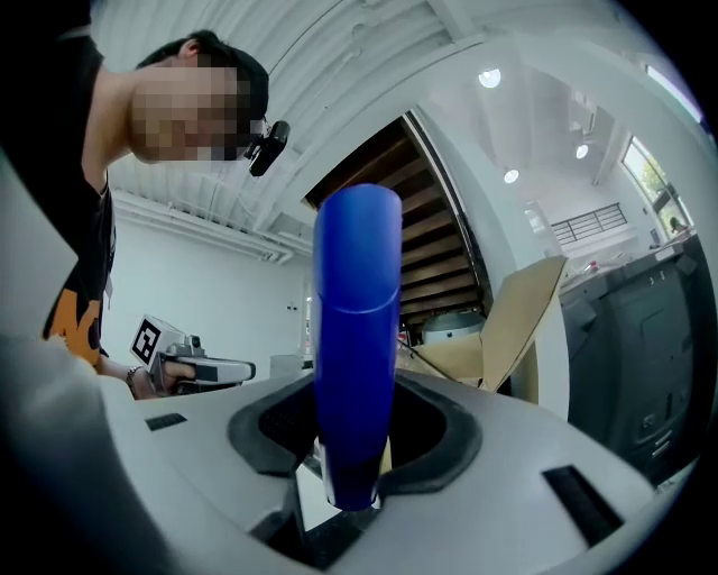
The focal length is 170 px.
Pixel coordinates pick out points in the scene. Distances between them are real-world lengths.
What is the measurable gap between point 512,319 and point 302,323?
286.4cm

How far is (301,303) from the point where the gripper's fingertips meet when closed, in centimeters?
296.3

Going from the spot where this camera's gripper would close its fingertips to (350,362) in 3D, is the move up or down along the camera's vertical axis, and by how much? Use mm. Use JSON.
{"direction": "up", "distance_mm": 23}

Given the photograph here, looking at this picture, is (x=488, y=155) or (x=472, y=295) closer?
(x=488, y=155)

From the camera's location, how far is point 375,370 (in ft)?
0.204

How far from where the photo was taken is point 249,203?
1827 mm

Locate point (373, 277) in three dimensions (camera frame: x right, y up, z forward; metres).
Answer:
(0.005, 0.003, 0.061)

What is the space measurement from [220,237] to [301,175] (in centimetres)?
143.9

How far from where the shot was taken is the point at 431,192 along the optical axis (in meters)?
1.380

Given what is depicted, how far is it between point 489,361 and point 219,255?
3.002 meters

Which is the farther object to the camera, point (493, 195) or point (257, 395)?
point (493, 195)

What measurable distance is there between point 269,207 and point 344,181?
845 mm

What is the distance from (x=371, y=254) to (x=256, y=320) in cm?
271.5

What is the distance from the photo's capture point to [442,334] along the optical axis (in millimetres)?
1190

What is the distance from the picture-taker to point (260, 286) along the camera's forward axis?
2.438m

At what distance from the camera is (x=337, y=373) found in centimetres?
6.3

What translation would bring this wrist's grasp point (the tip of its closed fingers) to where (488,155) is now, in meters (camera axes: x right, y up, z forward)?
(0.535, 0.579, 0.374)

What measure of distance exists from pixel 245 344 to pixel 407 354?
2281 millimetres

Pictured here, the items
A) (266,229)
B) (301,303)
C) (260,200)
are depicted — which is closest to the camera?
(260,200)

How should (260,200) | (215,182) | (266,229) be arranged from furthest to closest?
(266,229) > (260,200) > (215,182)

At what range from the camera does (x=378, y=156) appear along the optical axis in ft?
4.149

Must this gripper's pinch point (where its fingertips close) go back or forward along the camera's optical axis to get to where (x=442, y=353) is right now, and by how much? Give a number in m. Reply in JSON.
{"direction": "forward", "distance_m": 0.637}

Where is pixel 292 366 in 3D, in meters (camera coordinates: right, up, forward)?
(-0.423, -0.522, 0.983)

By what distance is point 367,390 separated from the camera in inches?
2.45

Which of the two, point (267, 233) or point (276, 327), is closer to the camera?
point (267, 233)

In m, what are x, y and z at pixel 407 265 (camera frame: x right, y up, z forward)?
(0.597, 0.238, 1.981)

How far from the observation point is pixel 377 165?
4.395 ft
